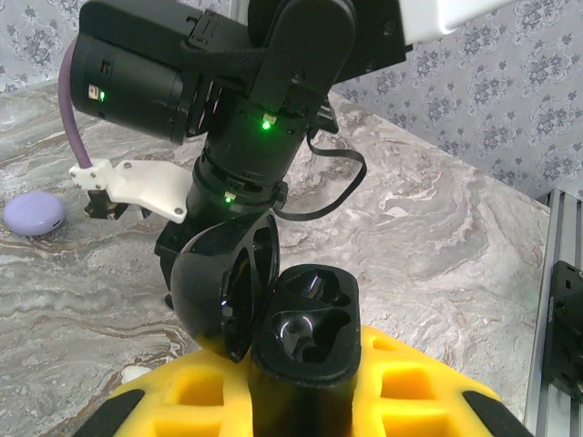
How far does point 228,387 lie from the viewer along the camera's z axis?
0.061 metres

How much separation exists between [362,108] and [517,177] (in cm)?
32.1

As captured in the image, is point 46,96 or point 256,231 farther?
point 46,96

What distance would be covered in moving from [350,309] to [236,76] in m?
0.141

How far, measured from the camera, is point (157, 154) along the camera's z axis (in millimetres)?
457

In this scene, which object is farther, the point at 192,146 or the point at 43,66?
the point at 43,66

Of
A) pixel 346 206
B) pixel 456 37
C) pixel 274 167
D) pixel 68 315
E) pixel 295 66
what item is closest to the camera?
pixel 295 66

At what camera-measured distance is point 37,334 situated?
280 mm

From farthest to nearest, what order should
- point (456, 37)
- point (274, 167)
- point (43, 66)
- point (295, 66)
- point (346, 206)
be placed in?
point (456, 37), point (43, 66), point (346, 206), point (274, 167), point (295, 66)

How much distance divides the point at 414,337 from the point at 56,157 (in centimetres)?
44.7

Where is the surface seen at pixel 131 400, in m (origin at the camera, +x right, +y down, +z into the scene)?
(-0.027, 0.030, 0.058)

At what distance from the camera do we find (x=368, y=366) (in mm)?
66

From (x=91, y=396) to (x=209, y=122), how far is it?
0.217m

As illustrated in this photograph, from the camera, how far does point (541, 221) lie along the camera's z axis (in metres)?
0.556

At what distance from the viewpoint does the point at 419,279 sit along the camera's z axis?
1.357 ft

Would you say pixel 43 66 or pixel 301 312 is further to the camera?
pixel 43 66

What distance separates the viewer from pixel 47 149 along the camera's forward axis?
1.375 feet

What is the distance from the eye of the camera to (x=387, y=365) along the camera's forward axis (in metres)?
0.067

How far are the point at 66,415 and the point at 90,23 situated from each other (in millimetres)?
253

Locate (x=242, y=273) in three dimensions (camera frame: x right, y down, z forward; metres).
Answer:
(-0.011, 0.011, 0.075)

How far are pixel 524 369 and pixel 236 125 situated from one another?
0.375 m

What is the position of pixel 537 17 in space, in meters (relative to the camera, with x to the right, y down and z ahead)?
(0.367, -0.306, 0.537)

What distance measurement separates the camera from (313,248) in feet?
1.342
